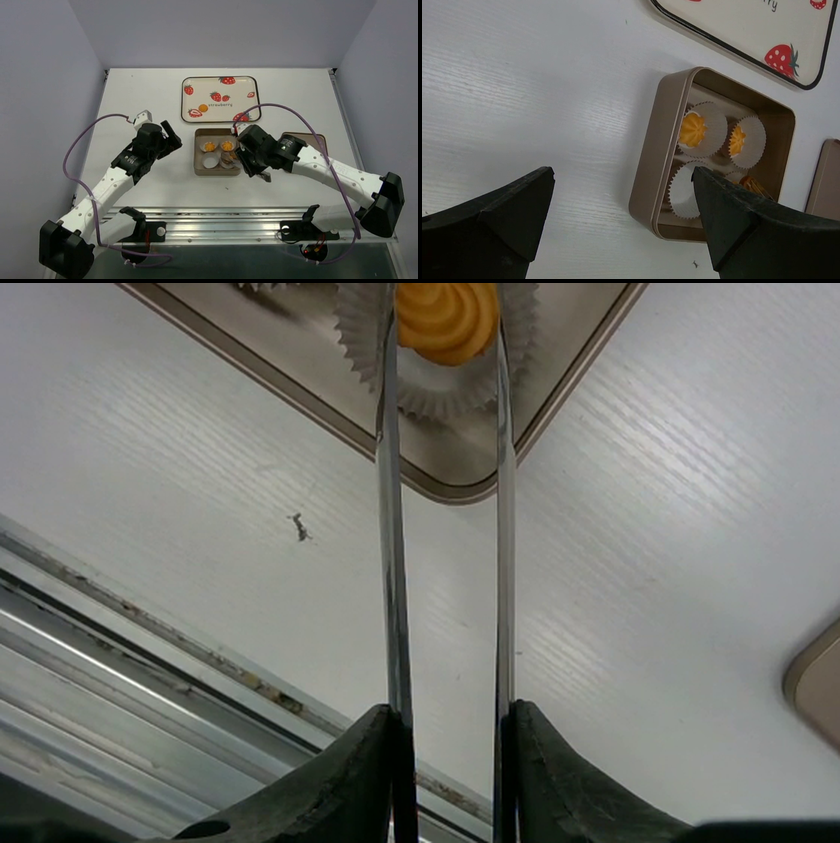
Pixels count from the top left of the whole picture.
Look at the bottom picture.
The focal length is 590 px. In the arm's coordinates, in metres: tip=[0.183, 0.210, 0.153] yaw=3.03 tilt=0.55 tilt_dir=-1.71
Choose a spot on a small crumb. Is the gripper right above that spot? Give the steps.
Small crumb: at (300, 528)
Spot straight below the gripper: (460, 590)
Offset right in the image ≈ -0.070 m
Offset up in the image ≈ 0.029 m
Image right, in the arm's axes = (cos(yaw), sin(yaw)) = (cos(3.03), sin(3.03)) = (-0.994, 0.111)
Image up, in the arm's axes = (-sin(yaw), cos(yaw)) = (-0.111, -0.994)
Move = offset right · image right + offset up · image up = -0.070 · (-0.994, 0.111) + 0.029 · (-0.111, -0.994) = (0.066, -0.037) m
Target = tip + move = (0.183, 0.210) + (0.066, -0.037) = (0.249, 0.173) m
Length of the move = √(0.066² + (-0.037)²) = 0.076 m
Lined up (within 0.02 m)? 0.076 ≥ 0.02, so no
